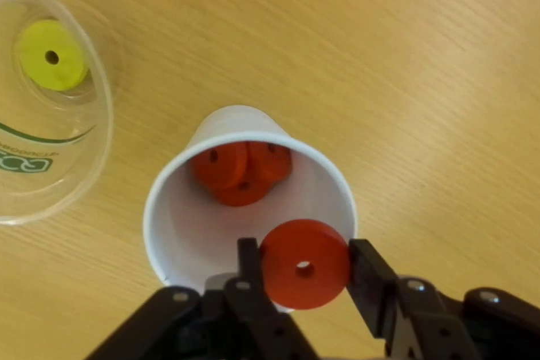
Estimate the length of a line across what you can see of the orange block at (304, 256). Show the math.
Physical size: about 3.6 cm
Endpoints: (302, 219), (309, 309)
Size in the image = sqrt((309 - 302)^2 + (309 - 219)^2) = 90 px
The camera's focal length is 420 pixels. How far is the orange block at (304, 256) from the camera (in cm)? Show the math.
Depth = focal length * physical size / size in the image = 420 * 3.6 / 90 = 16.8 cm
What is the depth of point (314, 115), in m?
0.264
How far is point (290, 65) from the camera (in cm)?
25.0
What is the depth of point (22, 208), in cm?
17.2
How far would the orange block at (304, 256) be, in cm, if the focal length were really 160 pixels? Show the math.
Depth = focal length * physical size / size in the image = 160 * 3.6 / 90 = 6.4 cm
